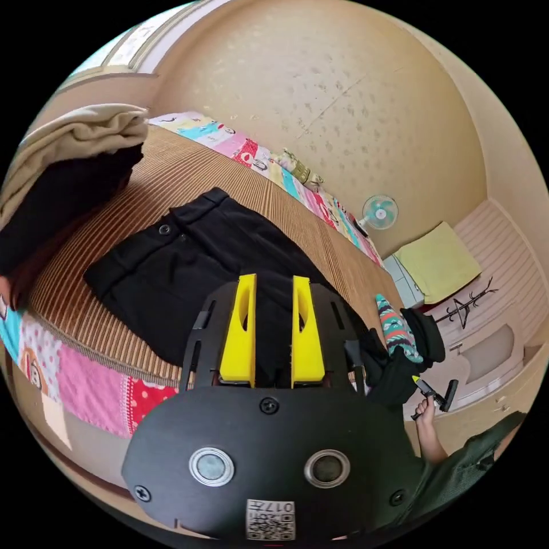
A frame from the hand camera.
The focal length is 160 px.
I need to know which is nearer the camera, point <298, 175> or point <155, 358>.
Point <155, 358>.

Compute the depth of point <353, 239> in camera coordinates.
118.6 cm.

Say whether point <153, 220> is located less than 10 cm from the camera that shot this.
No.

